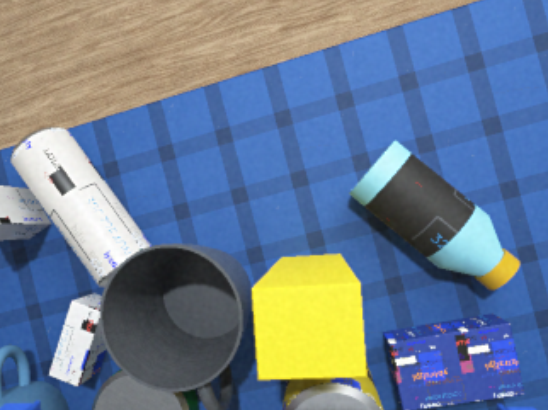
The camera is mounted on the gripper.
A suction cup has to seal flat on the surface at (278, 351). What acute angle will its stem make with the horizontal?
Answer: roughly 90°
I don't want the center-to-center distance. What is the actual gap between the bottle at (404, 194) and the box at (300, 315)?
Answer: roughly 41 millimetres
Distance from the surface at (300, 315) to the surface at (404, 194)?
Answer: roughly 162 millimetres
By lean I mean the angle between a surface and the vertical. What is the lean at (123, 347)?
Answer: roughly 3°
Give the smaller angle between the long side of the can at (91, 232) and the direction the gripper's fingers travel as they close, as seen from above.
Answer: roughly 53°
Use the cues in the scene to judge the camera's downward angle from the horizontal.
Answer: roughly 84°
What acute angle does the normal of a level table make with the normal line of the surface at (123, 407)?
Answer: roughly 0°
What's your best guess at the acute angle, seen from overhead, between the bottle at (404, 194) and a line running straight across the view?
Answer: roughly 40°
